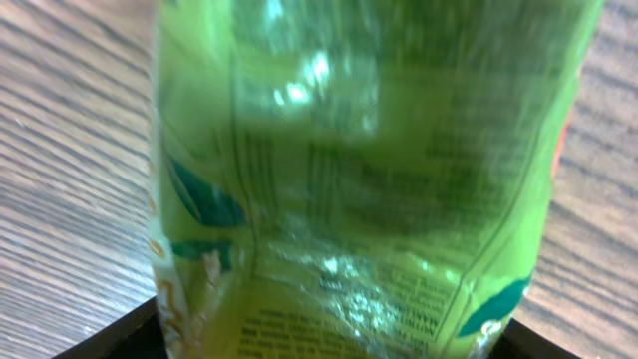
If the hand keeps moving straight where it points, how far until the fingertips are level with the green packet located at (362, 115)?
It's 8 mm.
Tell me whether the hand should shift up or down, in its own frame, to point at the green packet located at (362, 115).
Go up.
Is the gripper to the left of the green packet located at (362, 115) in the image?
Yes.
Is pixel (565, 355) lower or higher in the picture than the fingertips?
Pixel (565, 355) is lower in the picture.
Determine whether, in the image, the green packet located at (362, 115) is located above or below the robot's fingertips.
In the image, the green packet located at (362, 115) is above the robot's fingertips.
